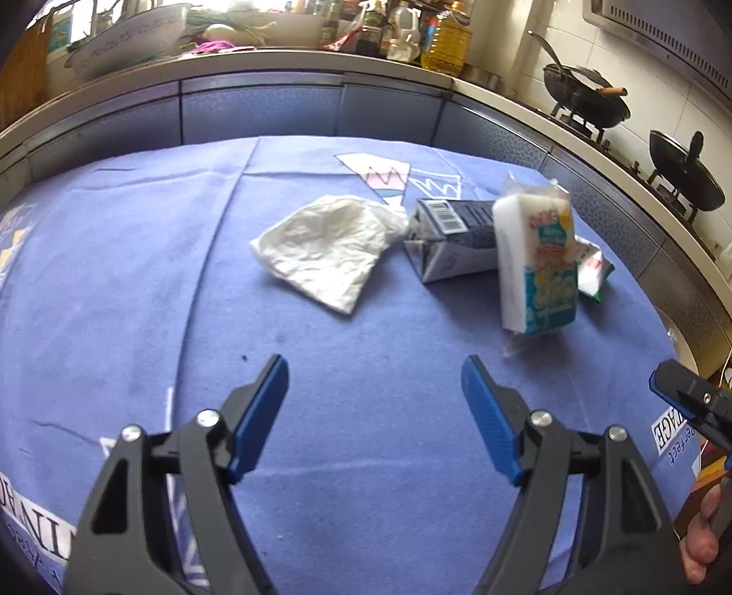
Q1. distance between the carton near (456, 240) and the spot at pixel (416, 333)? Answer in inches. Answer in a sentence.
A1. The actual distance between the carton near (456, 240) and the spot at pixel (416, 333) is close to 2.6 inches.

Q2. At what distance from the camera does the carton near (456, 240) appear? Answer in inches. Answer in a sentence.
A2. The camera depth at the carton near (456, 240) is 7.0 inches.

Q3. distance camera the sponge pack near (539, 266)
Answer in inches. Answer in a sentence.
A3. The sponge pack near (539, 266) sits 6.3 inches from the camera.

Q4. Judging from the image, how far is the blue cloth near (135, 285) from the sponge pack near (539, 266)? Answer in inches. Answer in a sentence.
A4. The direct distance between the blue cloth near (135, 285) and the sponge pack near (539, 266) works out to 10.8 inches.

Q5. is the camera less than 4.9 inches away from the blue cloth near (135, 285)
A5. no

